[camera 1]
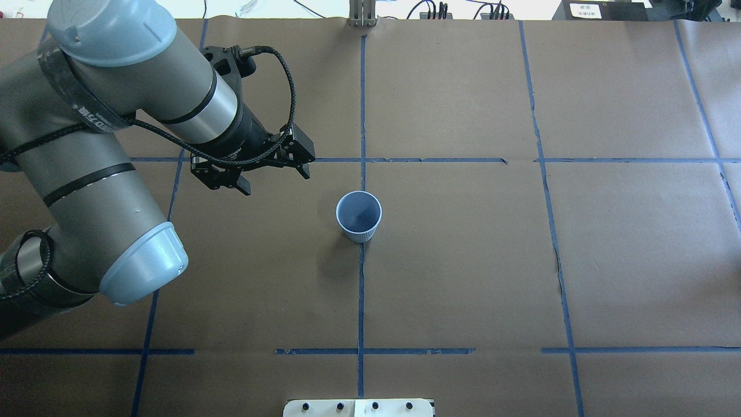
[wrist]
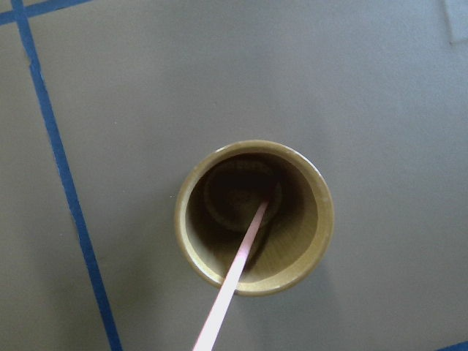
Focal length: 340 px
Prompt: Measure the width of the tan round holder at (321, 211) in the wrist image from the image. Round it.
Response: A grasp on the tan round holder at (321, 211) in the wrist image requires a jaw opening of about 3 inches.

